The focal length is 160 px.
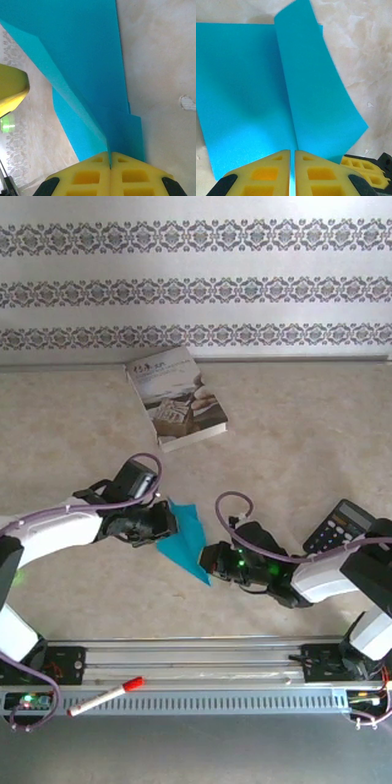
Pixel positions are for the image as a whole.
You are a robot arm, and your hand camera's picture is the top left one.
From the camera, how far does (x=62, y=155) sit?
162mm

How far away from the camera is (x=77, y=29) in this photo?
92mm

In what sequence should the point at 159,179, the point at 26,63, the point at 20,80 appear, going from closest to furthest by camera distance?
the point at 159,179, the point at 20,80, the point at 26,63

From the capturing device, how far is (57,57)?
0.299 feet

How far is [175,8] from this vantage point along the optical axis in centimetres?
6.7

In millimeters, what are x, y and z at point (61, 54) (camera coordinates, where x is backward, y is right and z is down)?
(-92, -20, -24)

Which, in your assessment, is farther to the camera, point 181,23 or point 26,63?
point 26,63

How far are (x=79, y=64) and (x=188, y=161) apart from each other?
72mm

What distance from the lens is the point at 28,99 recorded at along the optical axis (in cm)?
25.3

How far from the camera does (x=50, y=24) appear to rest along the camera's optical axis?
0.090m

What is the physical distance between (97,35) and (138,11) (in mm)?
25

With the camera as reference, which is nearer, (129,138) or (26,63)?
(129,138)

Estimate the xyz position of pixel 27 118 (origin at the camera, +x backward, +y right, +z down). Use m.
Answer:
(-0.260, -0.110, 0.032)

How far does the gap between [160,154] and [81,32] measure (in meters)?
0.077

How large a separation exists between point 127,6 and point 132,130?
0.068 m

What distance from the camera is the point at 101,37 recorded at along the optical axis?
0.092 meters

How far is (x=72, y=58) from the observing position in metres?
0.092

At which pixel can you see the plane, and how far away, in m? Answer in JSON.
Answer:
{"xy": [88, 61], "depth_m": 0.092}
